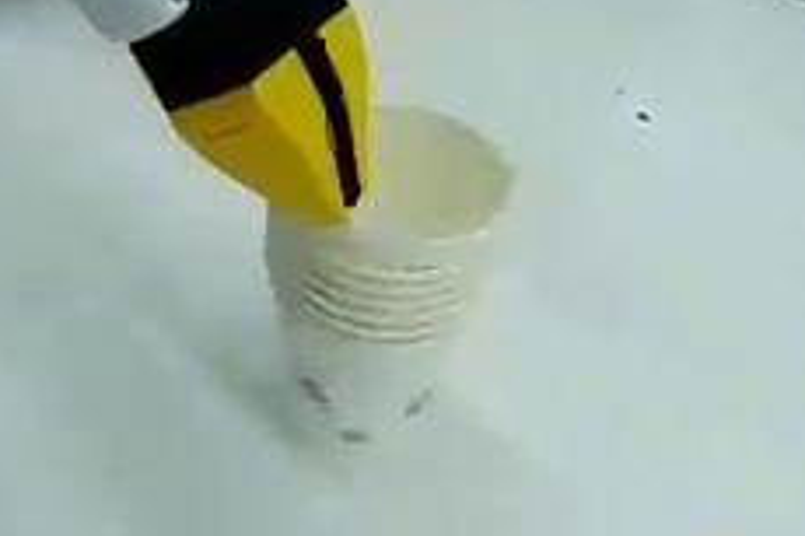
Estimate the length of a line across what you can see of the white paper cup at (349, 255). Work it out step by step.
Physical size ≈ 6.6 cm
Endpoints: (272, 218), (467, 312)
Size in the image = √((467 − 272)² + (312 − 218)²) = 216 px
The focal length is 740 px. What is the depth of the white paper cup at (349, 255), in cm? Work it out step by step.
Depth = focal length × physical size ÷ size in the image = 740 × 6.6 ÷ 216 = 22.6 cm
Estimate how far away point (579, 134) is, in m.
0.483
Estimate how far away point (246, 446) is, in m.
0.282
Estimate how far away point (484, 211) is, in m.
0.227
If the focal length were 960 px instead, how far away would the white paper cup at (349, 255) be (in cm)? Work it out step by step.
Depth = focal length × physical size ÷ size in the image = 960 × 6.6 ÷ 216 = 29.3 cm
